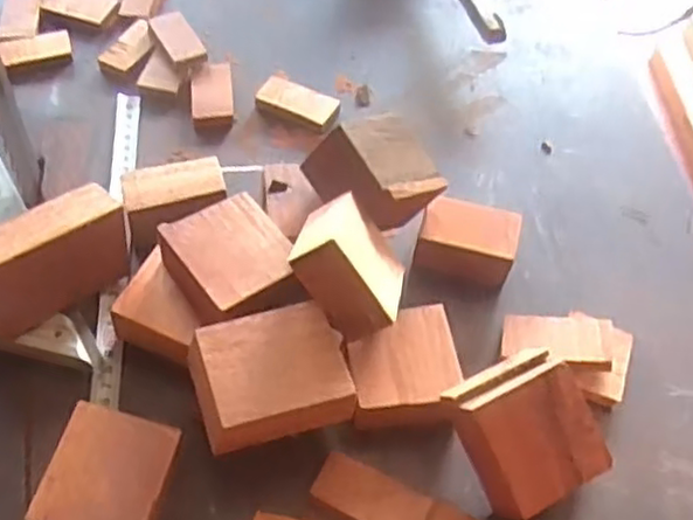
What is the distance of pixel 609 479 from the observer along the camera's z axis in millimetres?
410

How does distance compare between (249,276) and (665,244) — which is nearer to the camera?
(249,276)

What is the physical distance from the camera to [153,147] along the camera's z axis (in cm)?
52.3

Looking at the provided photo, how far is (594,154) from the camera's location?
54.6 cm

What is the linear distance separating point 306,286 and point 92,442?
0.128m

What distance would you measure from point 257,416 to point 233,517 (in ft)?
0.201

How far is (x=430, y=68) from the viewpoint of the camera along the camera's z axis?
0.592 m

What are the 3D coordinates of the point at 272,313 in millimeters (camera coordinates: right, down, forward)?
(-37, 26, 387)

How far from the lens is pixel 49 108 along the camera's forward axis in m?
0.537

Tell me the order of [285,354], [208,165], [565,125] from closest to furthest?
1. [285,354]
2. [208,165]
3. [565,125]

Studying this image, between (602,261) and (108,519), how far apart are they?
318 mm

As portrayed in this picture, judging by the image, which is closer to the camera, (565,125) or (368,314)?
(368,314)

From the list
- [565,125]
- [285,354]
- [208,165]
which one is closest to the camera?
[285,354]

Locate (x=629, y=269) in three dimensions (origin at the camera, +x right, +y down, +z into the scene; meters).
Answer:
(0.161, 0.006, 0.489)

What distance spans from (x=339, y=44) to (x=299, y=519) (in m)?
0.367

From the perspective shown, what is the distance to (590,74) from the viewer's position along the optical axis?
1.948 feet

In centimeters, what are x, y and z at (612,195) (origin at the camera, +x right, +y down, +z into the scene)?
(16.4, -4.0, 52.7)

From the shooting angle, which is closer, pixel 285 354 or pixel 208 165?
pixel 285 354

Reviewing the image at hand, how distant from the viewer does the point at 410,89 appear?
57.5cm

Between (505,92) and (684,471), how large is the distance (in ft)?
0.923

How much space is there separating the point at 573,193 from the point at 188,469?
29.6cm

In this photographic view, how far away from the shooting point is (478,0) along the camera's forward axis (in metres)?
0.568

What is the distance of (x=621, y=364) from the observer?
439mm
